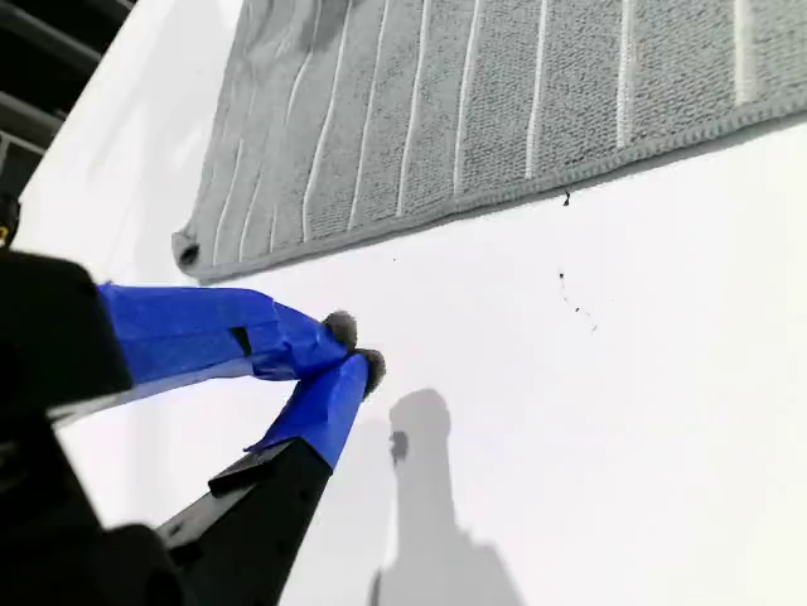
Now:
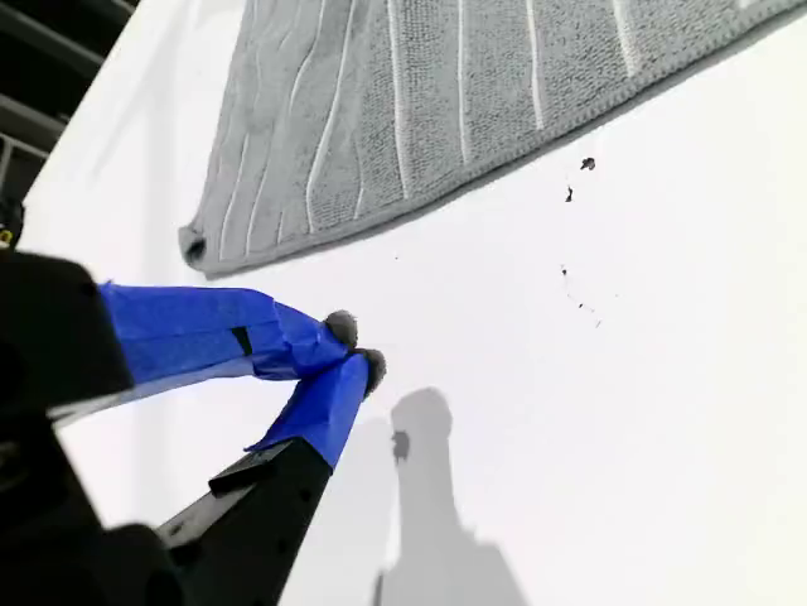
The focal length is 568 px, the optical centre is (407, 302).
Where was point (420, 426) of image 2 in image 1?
[419, 426]
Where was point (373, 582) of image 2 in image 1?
[371, 583]
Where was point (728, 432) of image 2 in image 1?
[721, 436]
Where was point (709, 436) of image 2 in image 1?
[703, 439]
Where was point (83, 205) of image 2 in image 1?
[81, 203]
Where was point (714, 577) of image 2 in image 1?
[707, 579]
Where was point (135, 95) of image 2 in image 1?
[133, 93]
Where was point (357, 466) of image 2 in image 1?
[355, 467]
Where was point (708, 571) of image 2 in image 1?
[701, 572]
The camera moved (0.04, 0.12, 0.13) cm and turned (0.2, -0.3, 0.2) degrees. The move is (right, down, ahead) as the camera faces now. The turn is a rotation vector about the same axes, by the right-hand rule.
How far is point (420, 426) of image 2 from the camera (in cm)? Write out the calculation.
Match in image 1: (419, 426)
Lens distortion: small
Without the rotation = (419, 426) rotated by (-0.2, 0.3, -0.2) degrees = (422, 428)
Disparity in x = 422 − 420 = 2 px, too small to triangulate
Estimated depth ≈ 14.2 cm
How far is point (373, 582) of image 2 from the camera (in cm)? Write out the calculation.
Match in image 1: (371, 583)
Lens distortion: small
Without the rotation = (371, 583) rotated by (-0.2, 0.3, -0.2) degrees = (375, 586)
Disparity in y = 586 − 582 = 4 px, too small to triangulate
Estimated depth ≈ 13.9 cm
